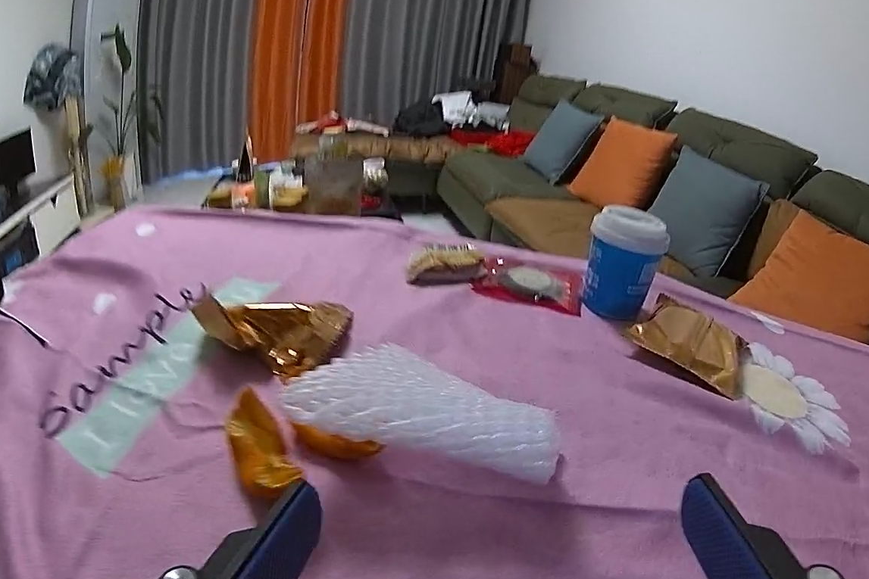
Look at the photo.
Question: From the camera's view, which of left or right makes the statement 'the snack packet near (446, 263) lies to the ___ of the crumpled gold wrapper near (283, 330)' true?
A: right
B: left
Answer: A: right

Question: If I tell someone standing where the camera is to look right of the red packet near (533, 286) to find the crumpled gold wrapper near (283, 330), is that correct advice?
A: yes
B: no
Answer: B: no

